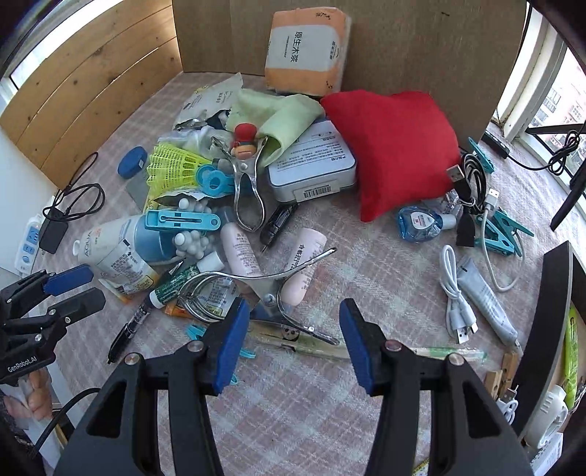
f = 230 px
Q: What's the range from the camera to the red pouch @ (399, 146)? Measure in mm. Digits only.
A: 142
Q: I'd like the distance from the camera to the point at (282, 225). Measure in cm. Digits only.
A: 17.7
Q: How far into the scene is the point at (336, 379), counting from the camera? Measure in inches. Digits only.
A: 5.5
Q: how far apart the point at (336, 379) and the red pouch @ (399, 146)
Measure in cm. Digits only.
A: 17.5
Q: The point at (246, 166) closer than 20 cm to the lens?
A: yep
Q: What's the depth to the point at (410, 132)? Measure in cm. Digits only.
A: 14.2
